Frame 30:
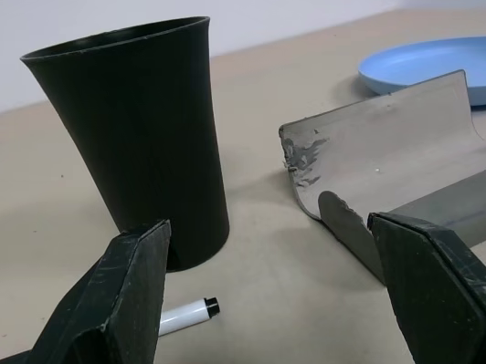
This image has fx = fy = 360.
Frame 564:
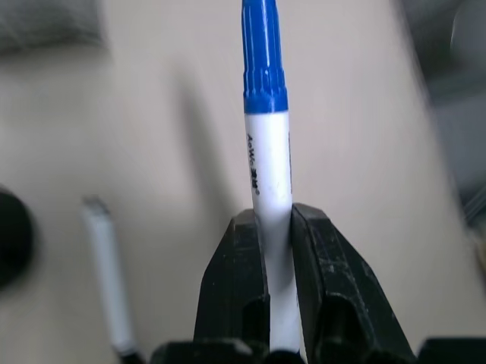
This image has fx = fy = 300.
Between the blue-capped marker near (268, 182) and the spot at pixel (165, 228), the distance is 7.1 centimeters.
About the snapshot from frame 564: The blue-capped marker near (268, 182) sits 8.9 centimeters from the camera.
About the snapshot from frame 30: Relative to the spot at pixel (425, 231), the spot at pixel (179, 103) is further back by 7.5 centimeters.
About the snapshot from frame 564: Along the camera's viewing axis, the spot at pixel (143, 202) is 14.0 centimeters out.
